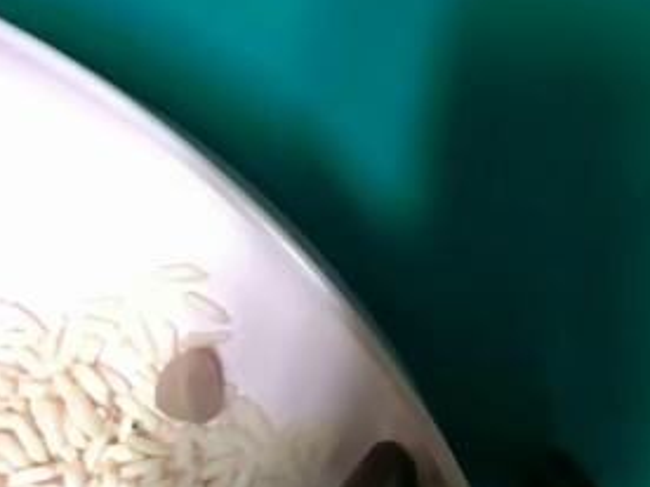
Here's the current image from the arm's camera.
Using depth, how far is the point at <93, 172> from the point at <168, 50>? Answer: 18 millimeters
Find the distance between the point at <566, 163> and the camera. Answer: 85 millimeters
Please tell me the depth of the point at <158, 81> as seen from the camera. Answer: 99 millimeters
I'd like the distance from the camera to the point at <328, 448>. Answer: 96 millimeters
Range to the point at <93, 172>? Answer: 94 millimeters
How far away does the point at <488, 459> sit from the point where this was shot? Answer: 98 millimeters
